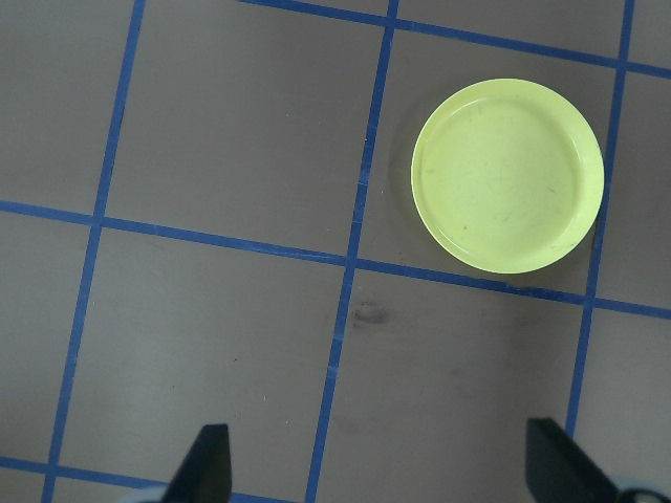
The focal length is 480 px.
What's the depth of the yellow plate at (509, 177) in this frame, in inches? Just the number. 18.6
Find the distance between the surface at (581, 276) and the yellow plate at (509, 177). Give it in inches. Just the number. 4.7
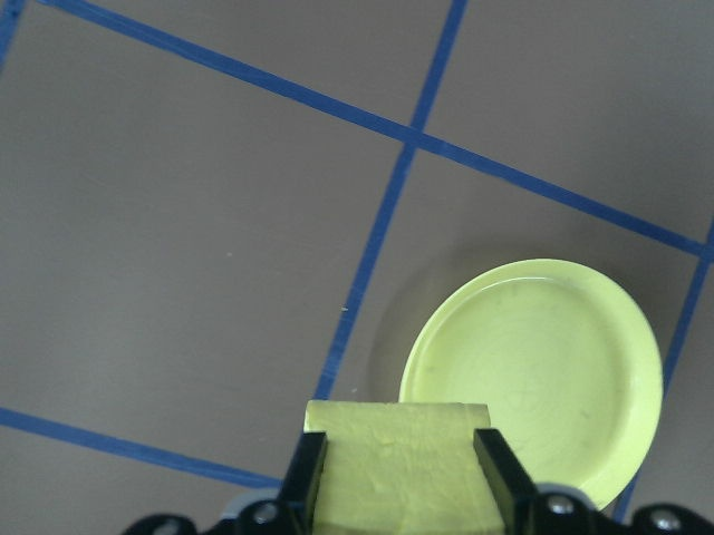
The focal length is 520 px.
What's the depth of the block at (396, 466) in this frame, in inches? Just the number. 5.5
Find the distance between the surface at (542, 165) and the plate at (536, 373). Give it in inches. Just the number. 5.6
